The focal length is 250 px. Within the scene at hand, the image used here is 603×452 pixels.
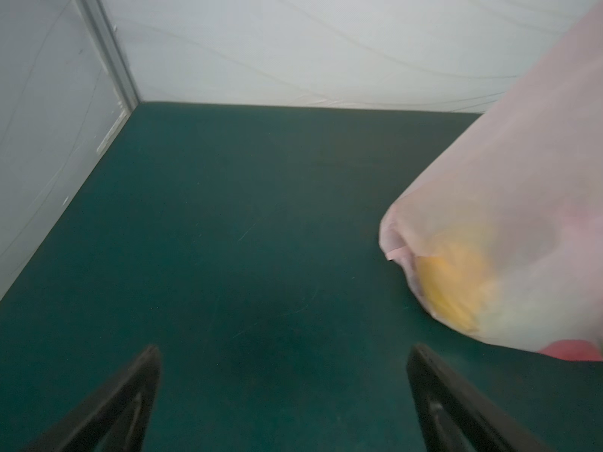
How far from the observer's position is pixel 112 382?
7.4cm

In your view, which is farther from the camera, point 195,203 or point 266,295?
point 195,203

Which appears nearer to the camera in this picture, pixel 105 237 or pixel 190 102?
pixel 105 237

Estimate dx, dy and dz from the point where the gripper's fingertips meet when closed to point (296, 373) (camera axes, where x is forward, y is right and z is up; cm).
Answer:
(13.6, 0.2, -7.5)

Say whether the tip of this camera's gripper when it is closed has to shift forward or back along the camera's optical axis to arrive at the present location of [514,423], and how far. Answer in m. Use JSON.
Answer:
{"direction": "back", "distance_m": 0.032}

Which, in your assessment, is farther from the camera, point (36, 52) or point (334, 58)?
point (334, 58)

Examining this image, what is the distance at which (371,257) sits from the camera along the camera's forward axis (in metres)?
0.307

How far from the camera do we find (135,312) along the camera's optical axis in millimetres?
246

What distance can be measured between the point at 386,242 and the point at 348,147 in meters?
0.184

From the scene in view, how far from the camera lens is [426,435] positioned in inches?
3.48

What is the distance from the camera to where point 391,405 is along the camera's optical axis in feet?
0.738

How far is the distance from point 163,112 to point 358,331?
18.95 inches

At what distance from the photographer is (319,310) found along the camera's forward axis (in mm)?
265

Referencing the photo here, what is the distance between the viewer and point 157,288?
262mm

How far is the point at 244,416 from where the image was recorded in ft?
0.688

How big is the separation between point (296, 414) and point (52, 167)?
414 mm

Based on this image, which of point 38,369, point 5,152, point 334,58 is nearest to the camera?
point 38,369

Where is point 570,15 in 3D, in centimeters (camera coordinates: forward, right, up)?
(41.8, 41.7, 30.8)

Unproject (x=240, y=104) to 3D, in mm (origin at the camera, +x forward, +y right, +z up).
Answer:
(486, -122, 223)

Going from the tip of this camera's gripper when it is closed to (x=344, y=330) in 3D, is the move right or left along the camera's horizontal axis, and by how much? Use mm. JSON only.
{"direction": "right", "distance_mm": 49}

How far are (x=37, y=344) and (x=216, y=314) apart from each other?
6.47 inches

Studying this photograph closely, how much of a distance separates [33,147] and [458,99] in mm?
691

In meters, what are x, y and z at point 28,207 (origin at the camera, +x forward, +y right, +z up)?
(0.288, -0.337, 0.021)

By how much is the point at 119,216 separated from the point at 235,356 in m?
0.226

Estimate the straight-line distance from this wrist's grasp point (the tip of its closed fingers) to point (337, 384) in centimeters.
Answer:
16.2

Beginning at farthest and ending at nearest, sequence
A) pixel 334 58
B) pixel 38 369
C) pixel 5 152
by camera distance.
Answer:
pixel 334 58 → pixel 5 152 → pixel 38 369

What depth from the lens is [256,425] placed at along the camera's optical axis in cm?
20.7
